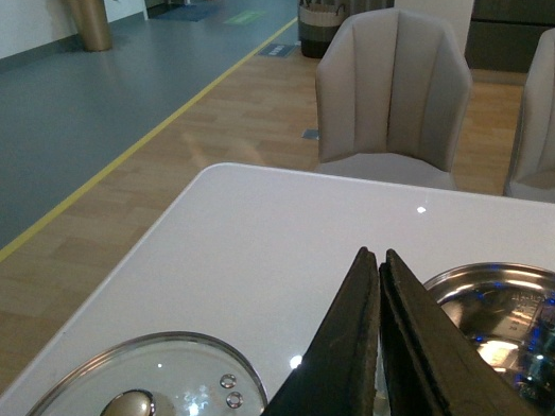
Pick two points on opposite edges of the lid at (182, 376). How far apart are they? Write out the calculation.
True size ≈ 20.5 cm
Edges: (65, 376), (258, 376)
Size in the image = 258 − 65 = 193 px
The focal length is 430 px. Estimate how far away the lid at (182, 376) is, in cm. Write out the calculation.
Distance from the camera = focal length × true size / size in the image = 430 × 20.5 / 193 = 45.7 cm
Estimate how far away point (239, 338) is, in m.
0.504
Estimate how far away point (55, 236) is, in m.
1.811
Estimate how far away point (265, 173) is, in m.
0.816
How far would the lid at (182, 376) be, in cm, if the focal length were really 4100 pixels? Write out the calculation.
Distance from the camera = focal length × true size / size in the image = 4100 × 20.5 / 193 = 435.5 cm
